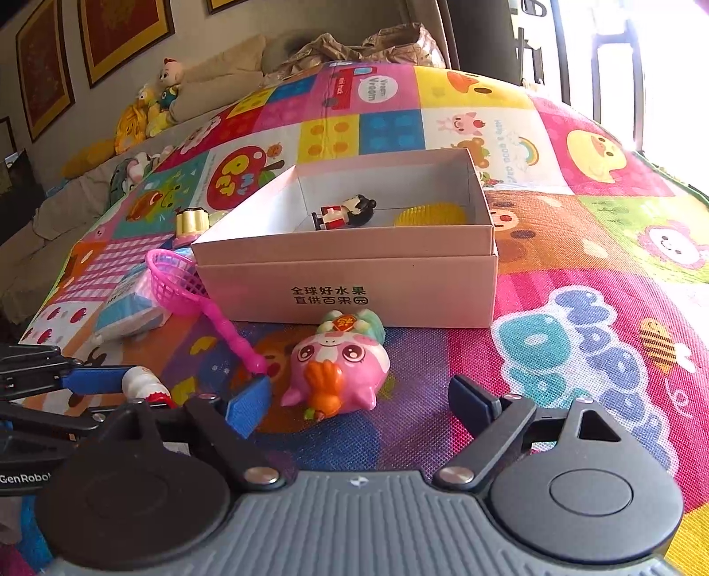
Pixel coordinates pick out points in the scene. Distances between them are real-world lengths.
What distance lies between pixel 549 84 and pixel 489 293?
13.112ft

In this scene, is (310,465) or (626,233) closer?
(310,465)

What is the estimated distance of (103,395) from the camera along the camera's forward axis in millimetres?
196

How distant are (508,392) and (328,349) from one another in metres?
0.093

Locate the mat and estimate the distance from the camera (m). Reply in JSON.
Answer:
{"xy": [597, 275], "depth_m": 0.207}

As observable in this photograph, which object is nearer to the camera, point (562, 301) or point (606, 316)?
point (606, 316)

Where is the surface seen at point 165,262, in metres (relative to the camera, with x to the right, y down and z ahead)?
(-0.166, -0.035, 0.250)

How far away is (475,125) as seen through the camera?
0.431 m

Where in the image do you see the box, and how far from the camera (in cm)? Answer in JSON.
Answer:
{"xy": [354, 288], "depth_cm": 19.6}

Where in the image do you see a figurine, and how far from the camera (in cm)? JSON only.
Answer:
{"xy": [346, 214], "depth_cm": 32.6}

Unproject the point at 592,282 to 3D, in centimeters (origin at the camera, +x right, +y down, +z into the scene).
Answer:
(17.3, -1.4, 20.1)

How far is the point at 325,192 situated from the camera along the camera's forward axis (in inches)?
14.24

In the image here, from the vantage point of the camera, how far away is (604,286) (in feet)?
0.643

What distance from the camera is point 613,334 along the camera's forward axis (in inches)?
6.24

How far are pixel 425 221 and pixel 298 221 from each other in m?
0.159

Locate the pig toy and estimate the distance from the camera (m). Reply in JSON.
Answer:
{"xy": [338, 370], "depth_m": 0.144}

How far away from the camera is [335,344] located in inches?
6.05

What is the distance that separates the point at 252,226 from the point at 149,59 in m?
1.689

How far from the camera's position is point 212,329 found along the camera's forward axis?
0.239 m

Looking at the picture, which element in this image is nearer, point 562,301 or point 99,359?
point 562,301

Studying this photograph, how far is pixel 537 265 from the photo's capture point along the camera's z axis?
23.2 centimetres
